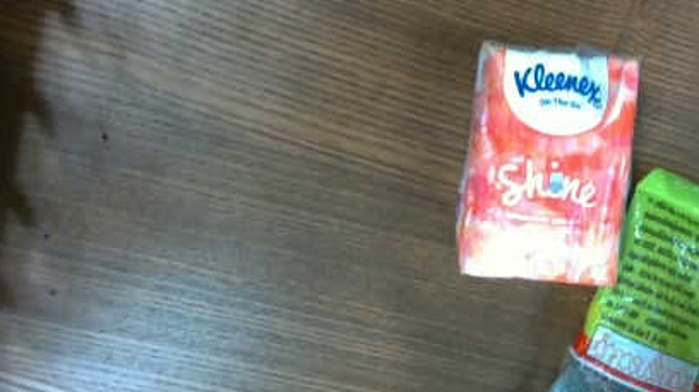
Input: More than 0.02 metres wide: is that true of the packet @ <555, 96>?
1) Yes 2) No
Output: 1) Yes
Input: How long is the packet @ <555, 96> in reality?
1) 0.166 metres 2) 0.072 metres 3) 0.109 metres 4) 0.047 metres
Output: 2) 0.072 metres
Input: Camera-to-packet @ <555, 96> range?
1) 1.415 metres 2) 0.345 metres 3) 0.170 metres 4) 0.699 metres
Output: 3) 0.170 metres
